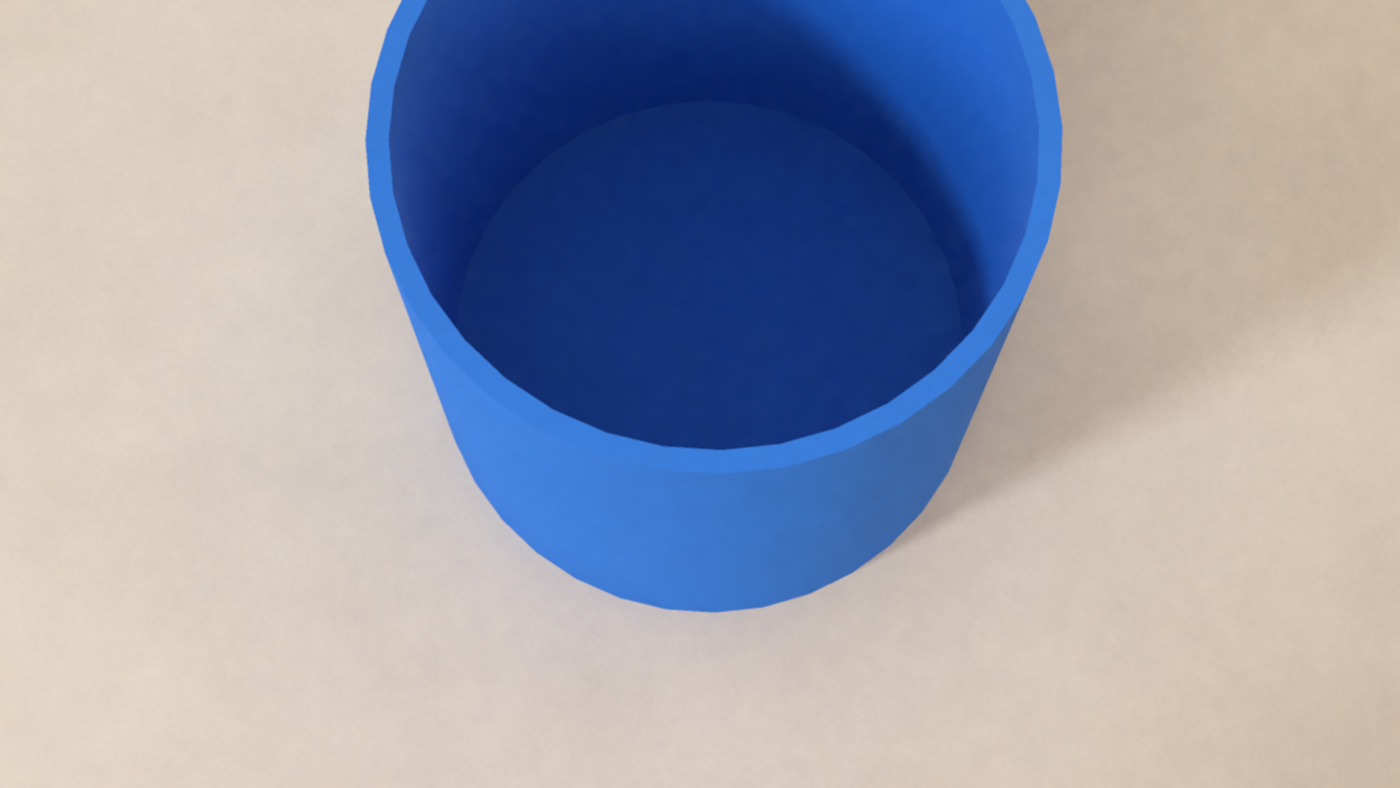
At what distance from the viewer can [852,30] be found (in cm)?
39.1

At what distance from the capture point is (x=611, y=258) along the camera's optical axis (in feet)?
1.409

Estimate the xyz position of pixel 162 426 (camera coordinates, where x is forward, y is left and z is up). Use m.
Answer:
(0.426, 0.088, -0.005)

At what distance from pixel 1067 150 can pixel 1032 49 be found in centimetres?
10.5

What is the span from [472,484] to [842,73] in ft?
0.294

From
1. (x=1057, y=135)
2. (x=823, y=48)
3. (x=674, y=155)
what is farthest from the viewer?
(x=674, y=155)

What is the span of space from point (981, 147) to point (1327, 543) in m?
0.097

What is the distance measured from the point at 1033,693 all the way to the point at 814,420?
2.22 inches

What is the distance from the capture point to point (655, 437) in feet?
1.383

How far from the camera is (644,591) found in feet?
1.337

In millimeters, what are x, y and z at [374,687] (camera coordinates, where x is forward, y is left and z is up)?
(415, 52, -47)

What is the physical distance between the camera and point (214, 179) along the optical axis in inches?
17.20

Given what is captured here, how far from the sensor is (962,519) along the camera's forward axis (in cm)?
42.3

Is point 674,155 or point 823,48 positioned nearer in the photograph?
point 823,48

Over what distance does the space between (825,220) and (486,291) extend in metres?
0.058

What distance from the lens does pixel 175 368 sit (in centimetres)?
42.8

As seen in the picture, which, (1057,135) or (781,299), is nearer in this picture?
(1057,135)

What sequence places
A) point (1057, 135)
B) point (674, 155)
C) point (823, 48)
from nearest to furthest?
point (1057, 135), point (823, 48), point (674, 155)

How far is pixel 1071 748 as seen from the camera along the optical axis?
413mm

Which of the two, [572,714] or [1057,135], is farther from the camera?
[572,714]

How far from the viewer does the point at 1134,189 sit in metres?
0.437

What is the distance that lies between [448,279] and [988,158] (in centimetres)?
9.0

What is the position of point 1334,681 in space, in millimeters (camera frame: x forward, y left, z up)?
(416, -102, -46)
